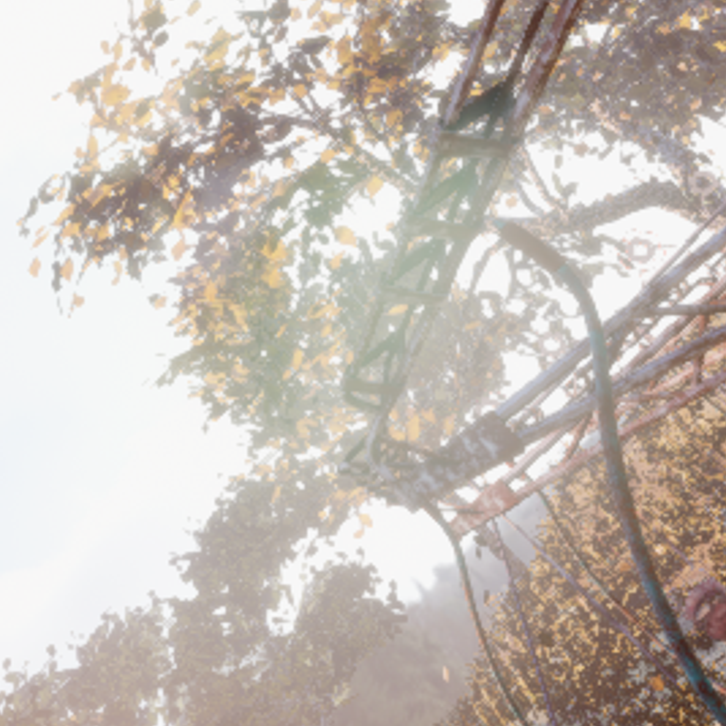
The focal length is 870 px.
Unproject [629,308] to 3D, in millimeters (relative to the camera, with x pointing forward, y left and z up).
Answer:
(3724, -983, 263)

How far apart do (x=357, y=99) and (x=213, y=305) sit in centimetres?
2985

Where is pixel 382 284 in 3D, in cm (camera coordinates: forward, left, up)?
(257, -3, 25)

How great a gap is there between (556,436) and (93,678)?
6573cm

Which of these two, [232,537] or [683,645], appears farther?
[232,537]

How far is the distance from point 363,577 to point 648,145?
32360 millimetres

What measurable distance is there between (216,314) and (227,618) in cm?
1916

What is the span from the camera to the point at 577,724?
27738 mm

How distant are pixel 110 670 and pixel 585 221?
46321 mm

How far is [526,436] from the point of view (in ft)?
11.5

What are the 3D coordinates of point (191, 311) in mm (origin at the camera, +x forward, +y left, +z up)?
(59160, 11967, 3737)

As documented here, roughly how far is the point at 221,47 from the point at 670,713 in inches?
855

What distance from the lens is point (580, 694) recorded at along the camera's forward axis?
29616 mm

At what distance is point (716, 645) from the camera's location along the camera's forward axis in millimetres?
25100

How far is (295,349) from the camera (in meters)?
33.5

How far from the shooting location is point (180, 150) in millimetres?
31109

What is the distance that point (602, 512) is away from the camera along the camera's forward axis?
129ft

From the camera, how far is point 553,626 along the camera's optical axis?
38.5 metres

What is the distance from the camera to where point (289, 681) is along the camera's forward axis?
2239 inches
